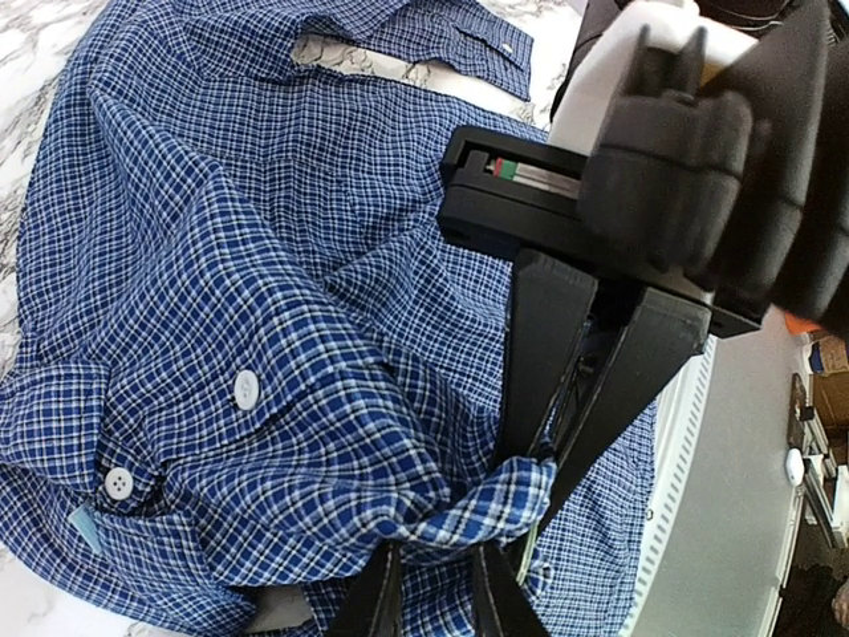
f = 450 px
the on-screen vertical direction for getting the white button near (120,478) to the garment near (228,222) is up
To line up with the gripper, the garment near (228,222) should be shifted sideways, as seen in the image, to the right.
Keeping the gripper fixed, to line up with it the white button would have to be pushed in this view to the right.
